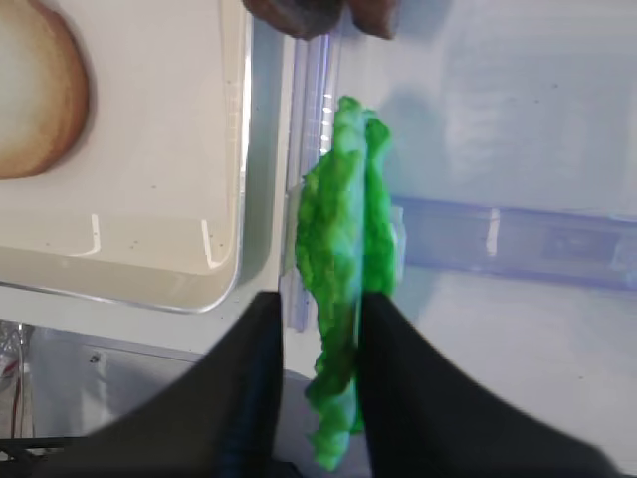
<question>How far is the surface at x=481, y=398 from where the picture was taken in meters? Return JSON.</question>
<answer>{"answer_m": 0.073}</answer>
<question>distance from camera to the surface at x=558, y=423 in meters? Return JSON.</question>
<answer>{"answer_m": 0.247}</answer>
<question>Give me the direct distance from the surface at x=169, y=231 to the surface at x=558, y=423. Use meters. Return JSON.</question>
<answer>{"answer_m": 0.221}</answer>
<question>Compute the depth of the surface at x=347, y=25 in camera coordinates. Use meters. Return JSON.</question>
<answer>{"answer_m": 0.215}</answer>
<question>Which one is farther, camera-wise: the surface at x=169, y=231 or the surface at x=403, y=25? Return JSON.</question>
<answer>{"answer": "surface at x=169, y=231"}</answer>
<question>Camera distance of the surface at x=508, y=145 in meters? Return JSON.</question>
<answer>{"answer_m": 0.217}</answer>
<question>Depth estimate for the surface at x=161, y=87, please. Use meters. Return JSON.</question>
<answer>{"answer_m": 0.235}</answer>
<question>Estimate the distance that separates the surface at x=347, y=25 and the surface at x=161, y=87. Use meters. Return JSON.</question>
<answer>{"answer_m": 0.093}</answer>
